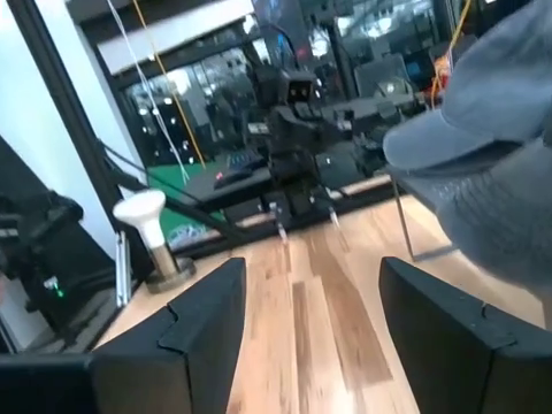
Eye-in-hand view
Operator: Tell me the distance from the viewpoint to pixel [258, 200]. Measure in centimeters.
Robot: 113.8 cm
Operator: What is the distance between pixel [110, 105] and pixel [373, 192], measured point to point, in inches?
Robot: 131.8 in
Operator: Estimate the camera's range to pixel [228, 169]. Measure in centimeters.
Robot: 117.8 cm
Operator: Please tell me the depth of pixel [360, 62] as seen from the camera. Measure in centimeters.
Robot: 361.0 cm
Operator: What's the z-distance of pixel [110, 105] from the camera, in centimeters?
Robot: 349.1 cm
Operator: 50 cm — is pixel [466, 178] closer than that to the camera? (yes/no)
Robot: Yes
